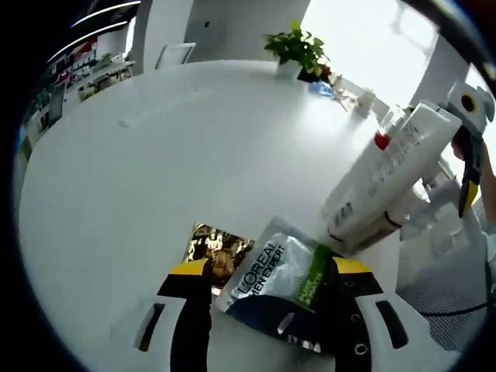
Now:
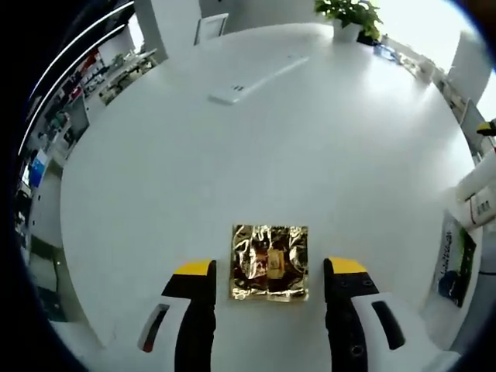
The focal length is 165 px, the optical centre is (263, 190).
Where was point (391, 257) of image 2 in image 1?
[153, 239]
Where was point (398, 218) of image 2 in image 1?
[175, 210]
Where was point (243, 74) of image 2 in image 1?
[148, 104]
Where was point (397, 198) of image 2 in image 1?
[185, 194]
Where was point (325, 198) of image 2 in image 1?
[126, 185]
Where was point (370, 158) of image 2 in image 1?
[177, 163]
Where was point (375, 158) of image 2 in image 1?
[183, 163]
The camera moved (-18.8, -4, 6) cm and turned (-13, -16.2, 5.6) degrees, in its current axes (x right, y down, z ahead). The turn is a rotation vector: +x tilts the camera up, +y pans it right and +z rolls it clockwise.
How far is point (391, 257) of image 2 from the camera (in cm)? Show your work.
Same point in image 1: (153, 239)
Lens distortion: too large to triangulate
Estimated depth ~ 11.1 cm
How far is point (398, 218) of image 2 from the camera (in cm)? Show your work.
Same point in image 1: (175, 210)
Lens distortion: too large to triangulate
Estimated depth ~ 12.6 cm
